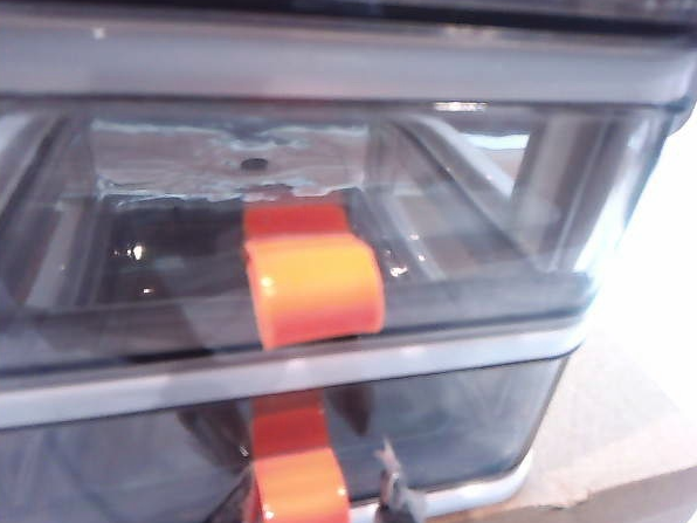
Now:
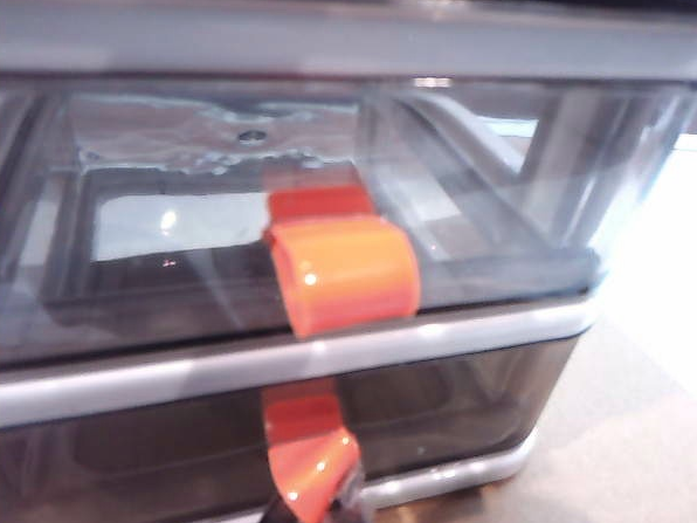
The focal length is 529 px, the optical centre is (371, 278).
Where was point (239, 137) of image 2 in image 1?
moved
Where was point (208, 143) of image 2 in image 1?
moved
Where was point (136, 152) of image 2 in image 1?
moved
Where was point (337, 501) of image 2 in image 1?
on the gripper
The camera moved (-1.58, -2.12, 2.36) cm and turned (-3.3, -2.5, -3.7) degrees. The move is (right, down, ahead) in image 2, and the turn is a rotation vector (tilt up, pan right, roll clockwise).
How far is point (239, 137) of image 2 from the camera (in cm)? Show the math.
Match in image 1: it moved, so can't triangulate
Depth ≈ 11.0 cm
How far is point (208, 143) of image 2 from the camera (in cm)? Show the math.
Match in image 1: it moved, so can't triangulate
Depth ≈ 11.0 cm
